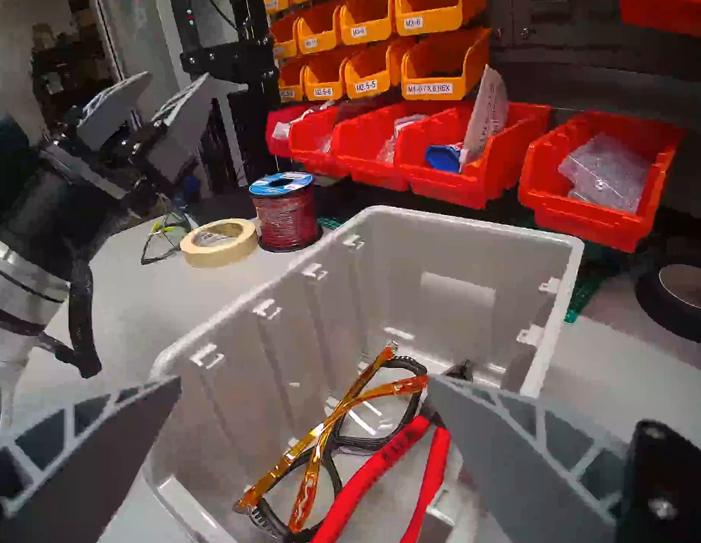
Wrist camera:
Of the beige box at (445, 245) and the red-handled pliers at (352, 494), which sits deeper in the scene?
The beige box
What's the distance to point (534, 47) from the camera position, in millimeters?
About 405 mm
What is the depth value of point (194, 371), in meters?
About 0.17 m
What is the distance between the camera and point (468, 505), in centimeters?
About 11 cm
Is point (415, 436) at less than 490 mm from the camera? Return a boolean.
True
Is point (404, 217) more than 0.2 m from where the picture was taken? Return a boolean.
True
